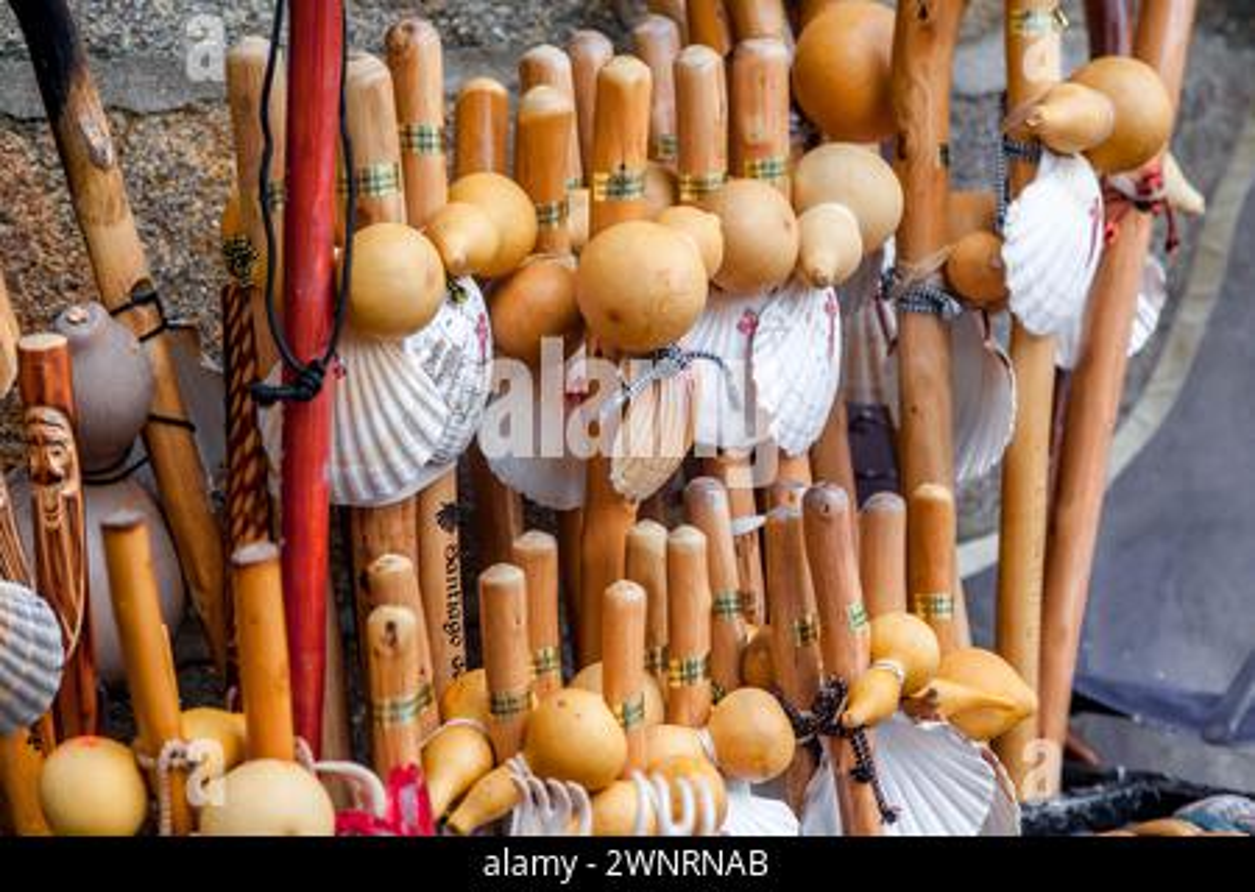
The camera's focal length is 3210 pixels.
Q: depth of the white scallop shell at 924,784
(in metres) Format: JSON
A: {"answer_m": 1.81}
Q: the depth at the wooden walking stick at 606,213 in metres? Format: JSON
A: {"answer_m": 1.80}
Q: How far is the point at 372,433 from where the picture was taken in metres? Format: JSON
A: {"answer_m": 1.74}
Q: How far away does the carved wooden staff at 419,210 sit from the point where this was shot in metres? Format: JSON
A: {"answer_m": 1.77}
Q: Check: the point at 642,542 nearer than 1 meter to camera? Format: JSON
A: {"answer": false}
